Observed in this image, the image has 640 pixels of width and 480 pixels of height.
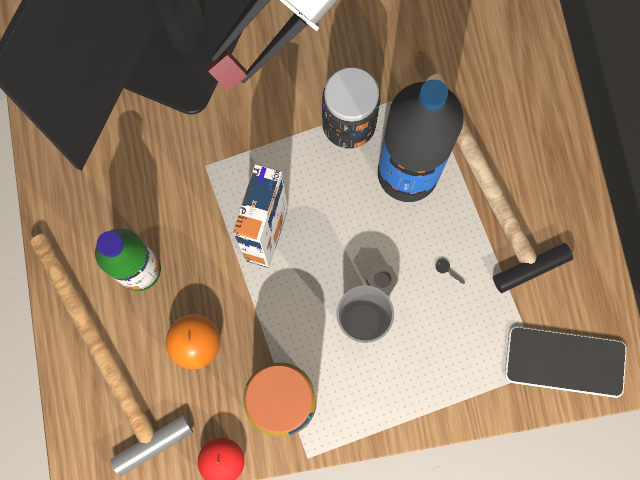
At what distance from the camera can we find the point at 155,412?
1221 millimetres

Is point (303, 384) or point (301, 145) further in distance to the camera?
point (301, 145)

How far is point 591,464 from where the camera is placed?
83.22 inches

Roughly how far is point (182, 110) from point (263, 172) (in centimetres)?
27.0

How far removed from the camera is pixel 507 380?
1.224 meters

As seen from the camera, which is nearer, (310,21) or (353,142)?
(310,21)

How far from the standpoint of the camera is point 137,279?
1.180 m

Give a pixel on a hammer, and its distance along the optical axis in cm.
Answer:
(507,219), 124.8 cm

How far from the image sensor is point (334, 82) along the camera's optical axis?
118.4cm

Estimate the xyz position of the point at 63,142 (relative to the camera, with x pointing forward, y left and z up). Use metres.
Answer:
(1.079, 0.307, 0.117)

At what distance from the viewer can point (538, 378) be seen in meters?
1.220

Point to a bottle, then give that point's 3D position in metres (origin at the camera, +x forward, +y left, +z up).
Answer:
(127, 259), at (1.116, 0.238, -0.024)

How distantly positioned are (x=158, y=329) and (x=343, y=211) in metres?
0.306

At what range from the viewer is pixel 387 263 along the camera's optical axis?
1.262 m

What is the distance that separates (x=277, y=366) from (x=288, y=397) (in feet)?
0.129

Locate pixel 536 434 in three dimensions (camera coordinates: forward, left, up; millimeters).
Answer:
(2128, -510, -459)

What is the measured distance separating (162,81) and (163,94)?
0.020 m

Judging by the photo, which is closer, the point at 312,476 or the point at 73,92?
the point at 73,92

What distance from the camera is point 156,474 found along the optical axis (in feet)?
3.951
